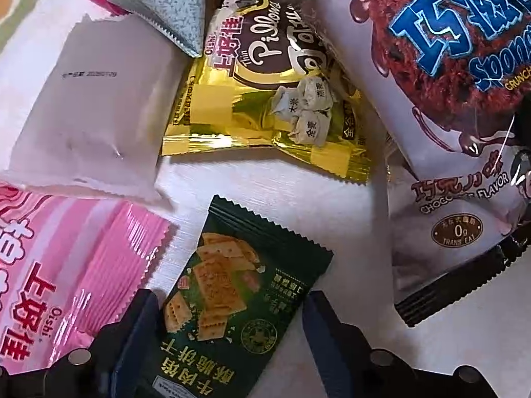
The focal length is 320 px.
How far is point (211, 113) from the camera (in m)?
0.122
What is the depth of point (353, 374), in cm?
6.5
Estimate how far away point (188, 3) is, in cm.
10.3
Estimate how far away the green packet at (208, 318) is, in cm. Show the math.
Actual size ≈ 4.8 cm
Endpoints: (166, 298), (275, 351)
Size in pixels = √((275 − 166)² + (351 − 298)²) = 121 px
Depth = focal length × actual size / size in pixels = 320 × 4.8 / 121 = 12.7 cm
